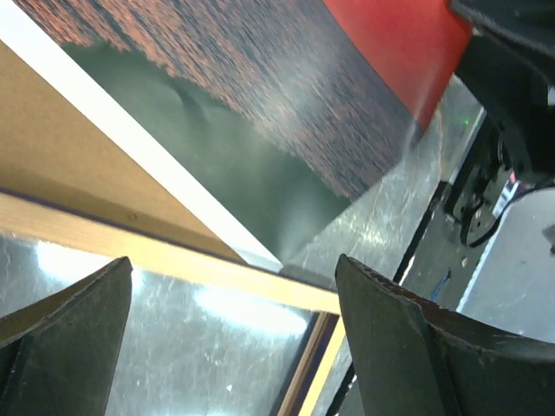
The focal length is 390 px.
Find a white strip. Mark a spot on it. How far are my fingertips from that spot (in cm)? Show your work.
Where the fingertips would meet: at (234, 266), depth ≈ 14.9 cm
White strip: at (77, 89), depth ≈ 19.0 cm
Forward = object depth − fingertip depth = 19.0 − 14.9 = 4.1 cm
Right of the fingertips ≈ -7.7 cm
Down from the fingertips ≈ -8.1 cm
Total distance = √(forward² + right² + down²) = √(4.1² + (-7.7)² + (-8.1)²) = 11.9 cm
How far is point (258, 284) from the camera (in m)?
0.26
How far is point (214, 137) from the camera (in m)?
0.23
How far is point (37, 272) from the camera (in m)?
0.20
